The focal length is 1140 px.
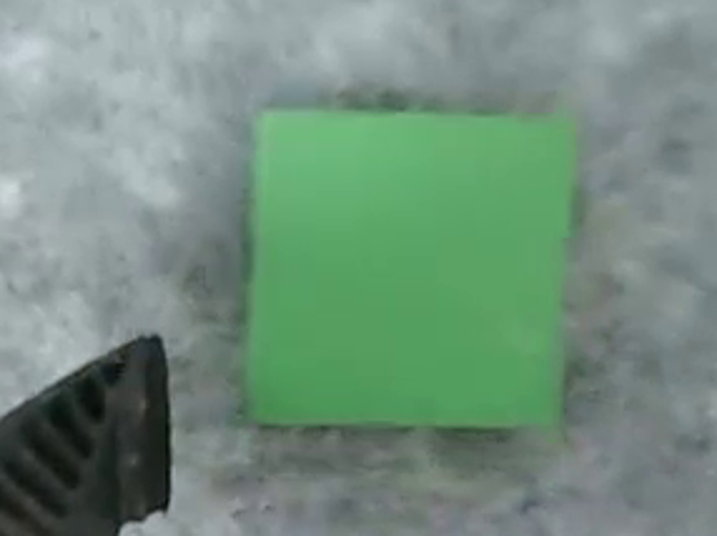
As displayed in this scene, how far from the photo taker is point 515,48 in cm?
13.9

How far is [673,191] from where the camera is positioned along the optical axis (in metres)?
0.14

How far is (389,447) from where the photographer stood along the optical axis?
14.3 cm

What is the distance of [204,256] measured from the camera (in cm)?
13.6

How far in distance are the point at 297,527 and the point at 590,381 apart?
0.132ft

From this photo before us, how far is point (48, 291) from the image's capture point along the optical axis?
0.13 meters

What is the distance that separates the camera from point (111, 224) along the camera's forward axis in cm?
13.3

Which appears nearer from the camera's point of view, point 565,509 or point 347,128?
point 347,128

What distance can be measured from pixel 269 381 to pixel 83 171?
0.03m

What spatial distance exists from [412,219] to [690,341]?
0.04m

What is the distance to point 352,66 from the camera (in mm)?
136

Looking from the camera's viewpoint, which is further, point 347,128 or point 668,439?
point 668,439

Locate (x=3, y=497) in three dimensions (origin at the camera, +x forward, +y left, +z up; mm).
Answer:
(100, 31, -20)

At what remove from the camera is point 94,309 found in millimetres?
134

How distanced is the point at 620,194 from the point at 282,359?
0.05 meters

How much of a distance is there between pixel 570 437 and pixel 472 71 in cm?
4.7

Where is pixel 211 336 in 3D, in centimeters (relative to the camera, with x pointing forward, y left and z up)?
(13.7, 1.8, -0.8)

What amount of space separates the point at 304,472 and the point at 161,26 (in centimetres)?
5.7

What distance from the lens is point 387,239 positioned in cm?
13.0

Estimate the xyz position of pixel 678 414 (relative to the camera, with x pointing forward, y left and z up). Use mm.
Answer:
(149, -39, -18)
